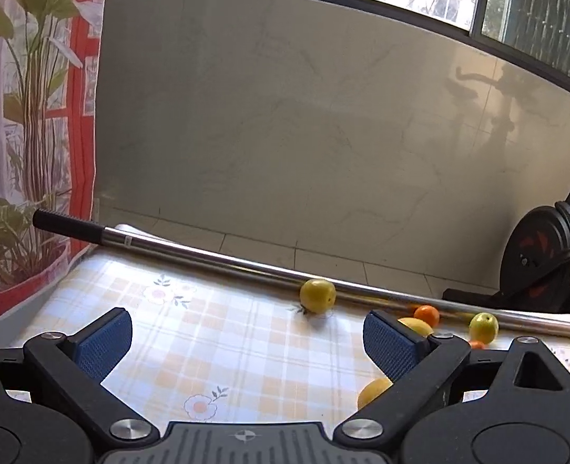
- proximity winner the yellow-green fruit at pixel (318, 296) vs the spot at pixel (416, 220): yellow-green fruit at pixel (318, 296)
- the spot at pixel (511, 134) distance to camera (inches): 54.5
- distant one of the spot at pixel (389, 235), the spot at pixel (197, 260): spot at pixel (389, 235)
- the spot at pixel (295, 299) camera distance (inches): 21.9
